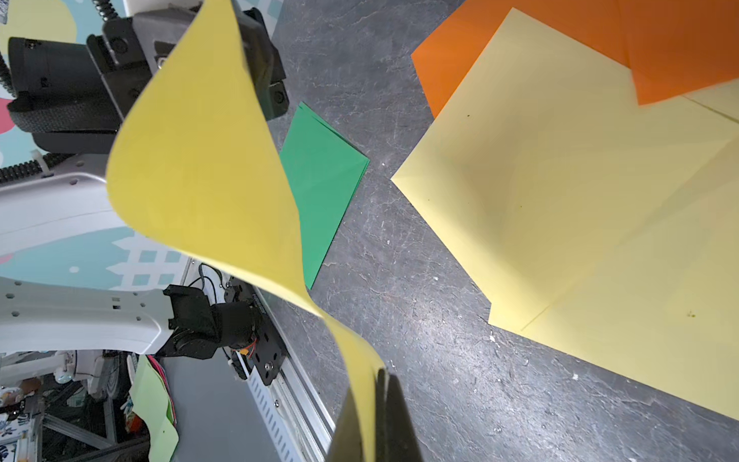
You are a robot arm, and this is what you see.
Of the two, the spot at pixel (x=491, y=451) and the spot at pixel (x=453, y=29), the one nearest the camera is the spot at pixel (x=491, y=451).
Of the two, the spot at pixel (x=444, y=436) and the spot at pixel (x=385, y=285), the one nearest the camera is the spot at pixel (x=444, y=436).
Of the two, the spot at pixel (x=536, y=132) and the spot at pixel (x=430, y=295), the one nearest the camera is the spot at pixel (x=536, y=132).
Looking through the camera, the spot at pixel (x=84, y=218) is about 29.2 centimeters away.
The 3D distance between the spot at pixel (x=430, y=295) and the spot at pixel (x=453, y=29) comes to 25.8 centimeters.
